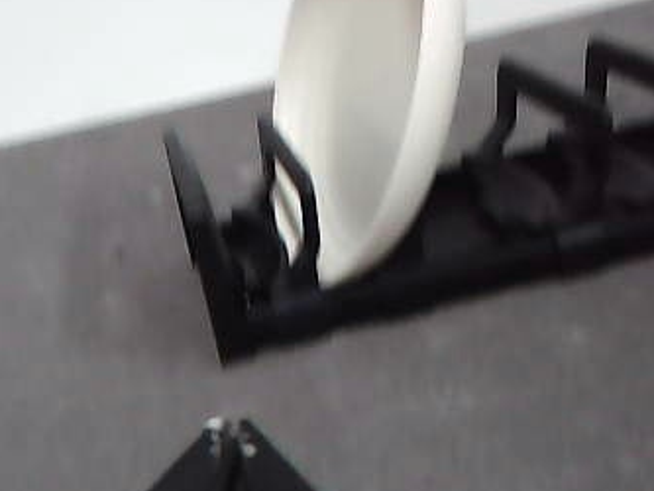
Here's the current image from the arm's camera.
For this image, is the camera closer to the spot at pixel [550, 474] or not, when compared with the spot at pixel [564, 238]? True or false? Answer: true
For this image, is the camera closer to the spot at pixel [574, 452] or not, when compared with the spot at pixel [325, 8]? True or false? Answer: true
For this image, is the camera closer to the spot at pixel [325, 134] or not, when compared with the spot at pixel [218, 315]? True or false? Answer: false
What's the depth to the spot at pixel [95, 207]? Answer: 0.584 meters
